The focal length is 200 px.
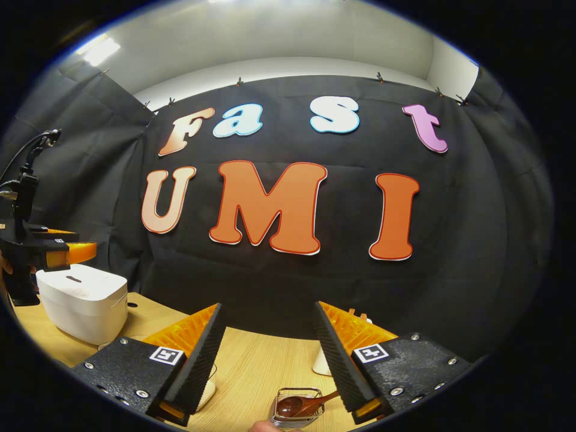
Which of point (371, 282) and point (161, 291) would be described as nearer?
point (371, 282)

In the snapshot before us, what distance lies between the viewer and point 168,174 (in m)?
0.690

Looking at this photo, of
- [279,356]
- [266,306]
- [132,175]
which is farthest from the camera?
[132,175]

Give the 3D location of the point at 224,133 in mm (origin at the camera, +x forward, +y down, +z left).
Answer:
(689, -389, 254)

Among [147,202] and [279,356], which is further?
[147,202]

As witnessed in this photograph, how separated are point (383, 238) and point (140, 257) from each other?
41.06 inches

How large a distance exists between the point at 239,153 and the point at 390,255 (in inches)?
25.57

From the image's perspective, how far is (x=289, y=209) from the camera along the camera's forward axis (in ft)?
1.877

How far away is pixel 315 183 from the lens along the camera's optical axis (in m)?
0.575

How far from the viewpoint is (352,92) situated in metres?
0.652

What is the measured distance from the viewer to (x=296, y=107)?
0.672m

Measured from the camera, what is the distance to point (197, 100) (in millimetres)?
811

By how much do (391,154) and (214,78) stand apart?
117.0 centimetres

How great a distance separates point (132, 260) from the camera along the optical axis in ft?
2.338

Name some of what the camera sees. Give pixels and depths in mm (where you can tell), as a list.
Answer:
- small wire chopstick holder (297,411)
- light wooden worktop (252,365): 364 mm
- white box-shaped rice cooker (81,300)

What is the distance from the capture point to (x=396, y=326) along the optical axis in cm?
51.0

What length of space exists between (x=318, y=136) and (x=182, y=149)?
0.586m

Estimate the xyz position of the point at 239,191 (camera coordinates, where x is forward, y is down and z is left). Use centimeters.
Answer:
(60.2, -9.3, 15.6)
